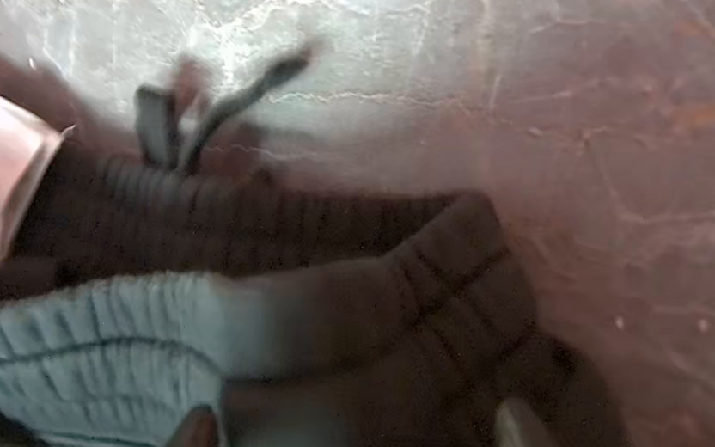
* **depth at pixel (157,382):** 13.5cm.
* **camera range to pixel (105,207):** 20.8cm.
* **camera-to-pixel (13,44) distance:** 23.9cm.
